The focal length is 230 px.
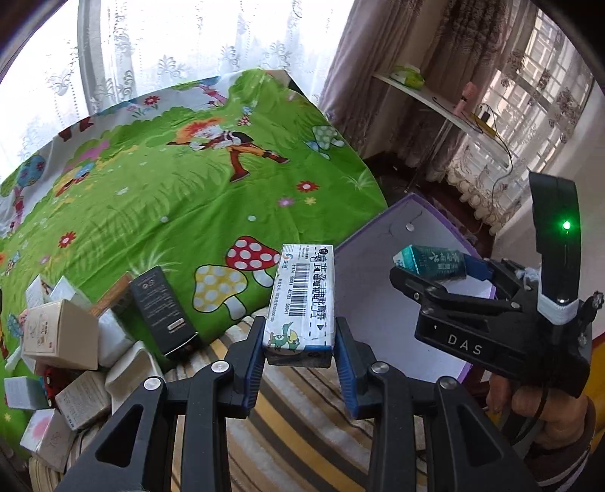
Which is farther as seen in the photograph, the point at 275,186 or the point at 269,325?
the point at 275,186

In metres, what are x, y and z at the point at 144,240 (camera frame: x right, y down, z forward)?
(-0.197, -0.027, 0.252)

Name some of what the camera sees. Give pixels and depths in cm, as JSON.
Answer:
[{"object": "green cartoon bedsheet", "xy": [170, 189], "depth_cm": 30.4}, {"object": "purple box", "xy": [363, 242], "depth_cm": 34.4}, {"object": "white medicine box", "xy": [303, 299], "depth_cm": 11.5}, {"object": "black box", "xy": [163, 310], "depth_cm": 18.0}, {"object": "teal box", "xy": [431, 261], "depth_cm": 16.1}]

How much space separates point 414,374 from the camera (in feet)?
0.863

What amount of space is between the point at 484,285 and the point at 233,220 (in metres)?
0.452

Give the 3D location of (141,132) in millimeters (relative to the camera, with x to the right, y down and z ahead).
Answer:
(-366, -300, 389)

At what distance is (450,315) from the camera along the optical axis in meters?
0.102

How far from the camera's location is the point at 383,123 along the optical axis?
119.0cm

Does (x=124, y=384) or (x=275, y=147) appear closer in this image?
(x=124, y=384)

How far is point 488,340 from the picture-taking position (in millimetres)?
79

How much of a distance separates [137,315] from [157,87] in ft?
2.107

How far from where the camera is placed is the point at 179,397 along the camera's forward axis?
62 mm

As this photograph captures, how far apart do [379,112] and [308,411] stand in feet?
4.537

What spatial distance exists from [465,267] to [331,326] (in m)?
0.159

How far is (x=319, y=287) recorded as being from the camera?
12.0cm

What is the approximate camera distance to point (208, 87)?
1.583ft

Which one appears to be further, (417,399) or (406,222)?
(406,222)

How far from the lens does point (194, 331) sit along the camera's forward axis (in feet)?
0.586
